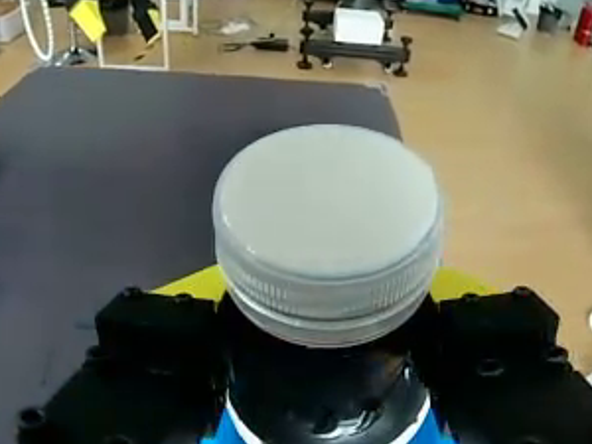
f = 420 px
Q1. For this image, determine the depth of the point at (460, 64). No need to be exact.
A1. The range from the camera to the point at (460, 64) is 257 cm.

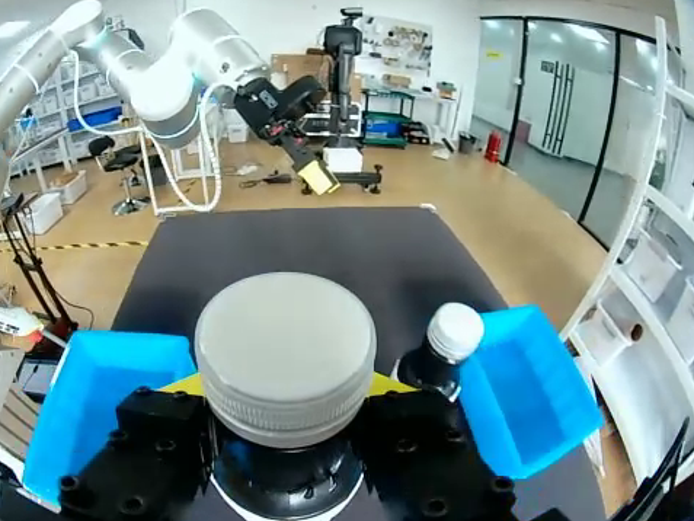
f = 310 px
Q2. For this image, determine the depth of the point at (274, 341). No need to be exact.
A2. The range from the camera to the point at (274, 341) is 7 cm.

